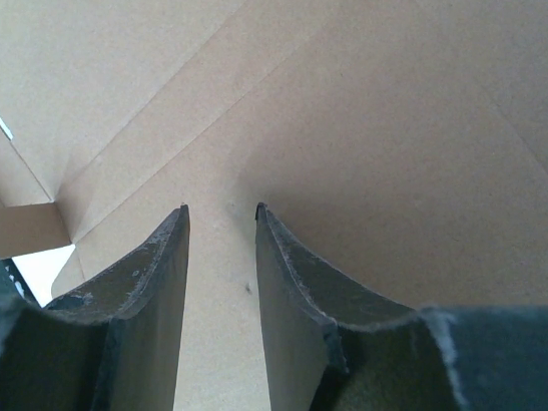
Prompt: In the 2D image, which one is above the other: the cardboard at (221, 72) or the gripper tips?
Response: the cardboard at (221, 72)

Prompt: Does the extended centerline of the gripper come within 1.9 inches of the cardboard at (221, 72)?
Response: yep

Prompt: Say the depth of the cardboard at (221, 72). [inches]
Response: 6.5 inches

